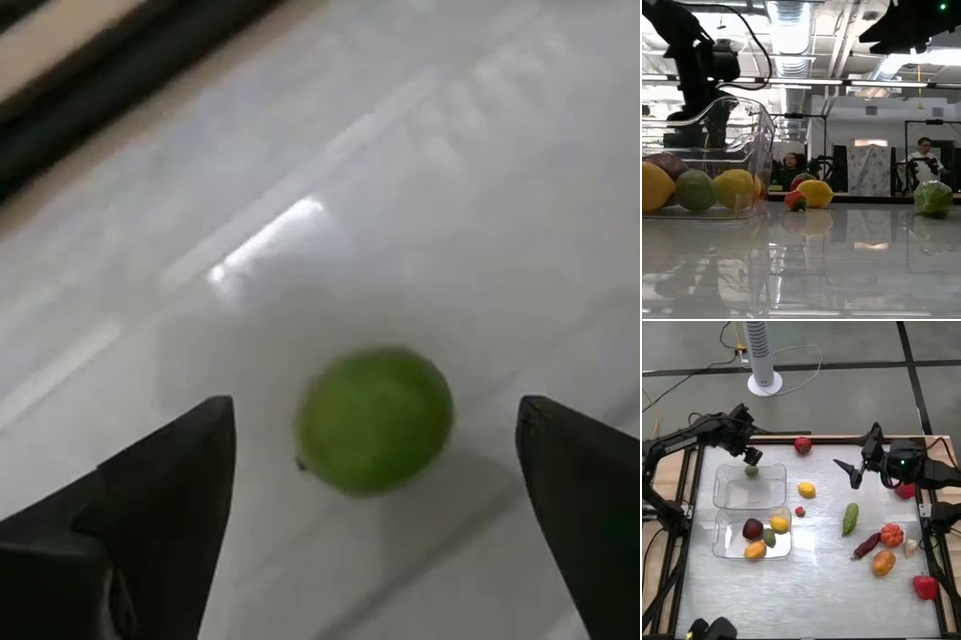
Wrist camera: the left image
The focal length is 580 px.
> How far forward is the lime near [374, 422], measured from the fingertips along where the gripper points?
6.1 cm
